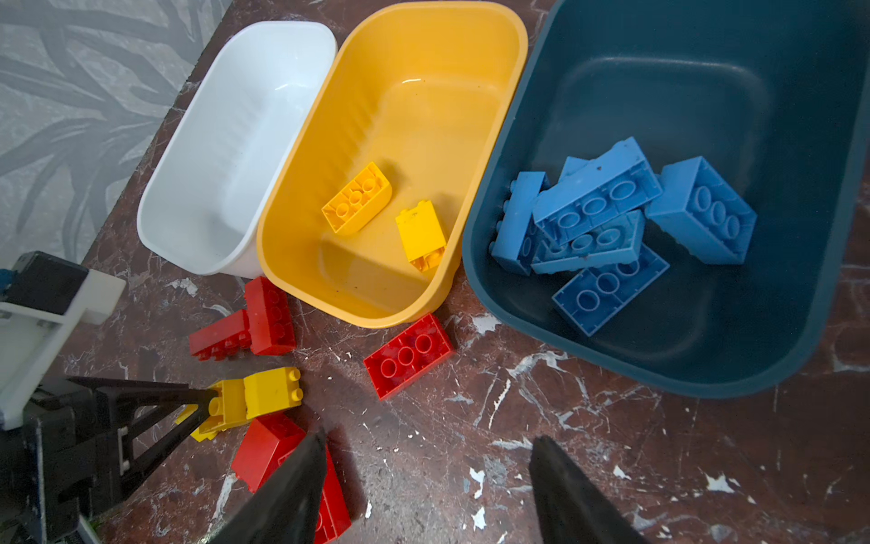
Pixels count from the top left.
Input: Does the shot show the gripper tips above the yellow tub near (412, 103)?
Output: no
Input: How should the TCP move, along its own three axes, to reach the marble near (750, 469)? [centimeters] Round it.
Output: right 19 cm; down 8 cm; forward 4 cm
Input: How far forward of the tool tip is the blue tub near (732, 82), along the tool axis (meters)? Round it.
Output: ~0.19 m
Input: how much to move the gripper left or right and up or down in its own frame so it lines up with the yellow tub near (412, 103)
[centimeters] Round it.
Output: left 1 cm; up 9 cm
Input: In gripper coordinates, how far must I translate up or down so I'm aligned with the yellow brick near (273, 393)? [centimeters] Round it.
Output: down 11 cm
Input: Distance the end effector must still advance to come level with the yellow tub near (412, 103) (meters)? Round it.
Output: ~0.29 m
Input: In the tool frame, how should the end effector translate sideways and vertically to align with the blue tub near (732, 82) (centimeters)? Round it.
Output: right 23 cm; up 10 cm
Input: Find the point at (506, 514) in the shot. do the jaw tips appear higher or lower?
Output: higher
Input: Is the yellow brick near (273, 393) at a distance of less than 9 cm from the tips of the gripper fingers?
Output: no
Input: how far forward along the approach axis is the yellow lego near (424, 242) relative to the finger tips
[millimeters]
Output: ~157 mm
